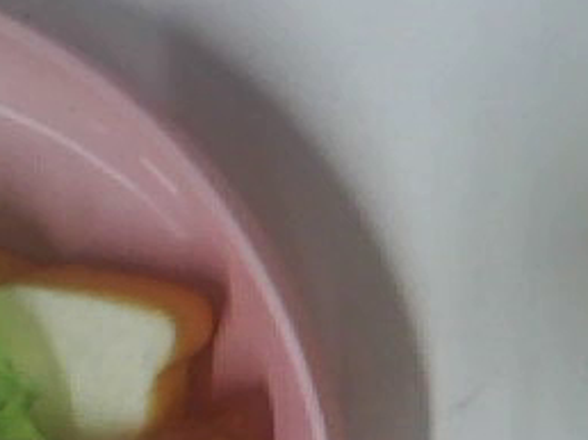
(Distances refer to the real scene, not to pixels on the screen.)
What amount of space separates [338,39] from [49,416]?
0.301 ft

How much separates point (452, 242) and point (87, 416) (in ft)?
0.255

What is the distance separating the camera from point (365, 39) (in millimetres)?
230

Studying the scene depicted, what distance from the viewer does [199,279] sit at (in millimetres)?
234

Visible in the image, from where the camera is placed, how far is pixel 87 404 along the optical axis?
225 millimetres

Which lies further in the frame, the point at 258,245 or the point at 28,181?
the point at 28,181

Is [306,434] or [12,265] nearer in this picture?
[306,434]

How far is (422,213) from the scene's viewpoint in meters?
0.230

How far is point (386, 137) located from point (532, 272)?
0.040 metres

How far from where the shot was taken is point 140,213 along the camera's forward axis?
0.236 m

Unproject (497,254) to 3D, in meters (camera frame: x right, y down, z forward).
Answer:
(0.041, 0.007, 0.227)

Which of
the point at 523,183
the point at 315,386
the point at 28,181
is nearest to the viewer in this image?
the point at 315,386

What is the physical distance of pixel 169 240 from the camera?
0.770 ft

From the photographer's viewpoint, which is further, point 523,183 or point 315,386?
point 523,183

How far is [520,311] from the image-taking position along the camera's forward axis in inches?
8.93

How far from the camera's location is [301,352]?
200 mm

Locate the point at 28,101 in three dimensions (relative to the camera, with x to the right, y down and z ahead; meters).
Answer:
(-0.052, -0.023, 0.238)

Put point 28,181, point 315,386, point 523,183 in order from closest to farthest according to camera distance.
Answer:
point 315,386, point 523,183, point 28,181

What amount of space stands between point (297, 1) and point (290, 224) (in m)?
0.045

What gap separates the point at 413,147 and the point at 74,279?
0.233 feet

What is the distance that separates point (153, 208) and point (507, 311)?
2.90 inches

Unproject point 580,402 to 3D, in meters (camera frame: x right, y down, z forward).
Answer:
(0.058, 0.037, 0.225)

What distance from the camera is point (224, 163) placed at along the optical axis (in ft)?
0.789
